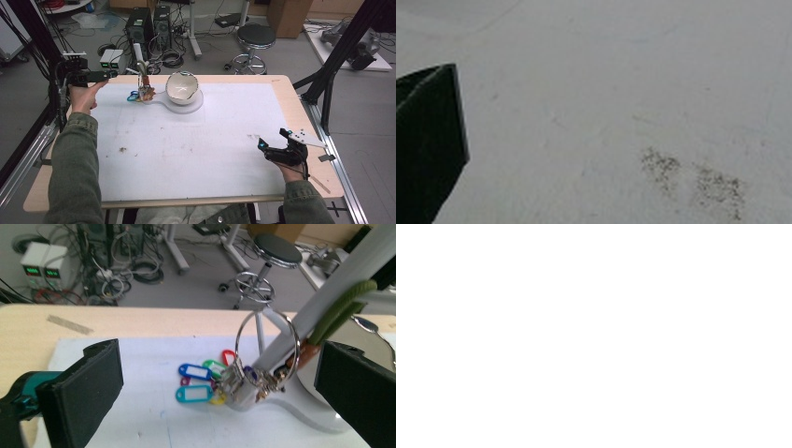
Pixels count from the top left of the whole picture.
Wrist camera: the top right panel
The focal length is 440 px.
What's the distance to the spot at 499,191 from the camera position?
The camera is 0.209 m from the spot at 499,191.
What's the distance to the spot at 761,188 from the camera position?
The camera is 0.192 m from the spot at 761,188.
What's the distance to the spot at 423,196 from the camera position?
The camera is 0.078 m from the spot at 423,196.
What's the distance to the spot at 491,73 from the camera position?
The camera is 0.277 m from the spot at 491,73.
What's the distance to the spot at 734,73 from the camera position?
The camera is 0.250 m from the spot at 734,73.
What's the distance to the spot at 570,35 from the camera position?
The camera is 0.299 m from the spot at 570,35.
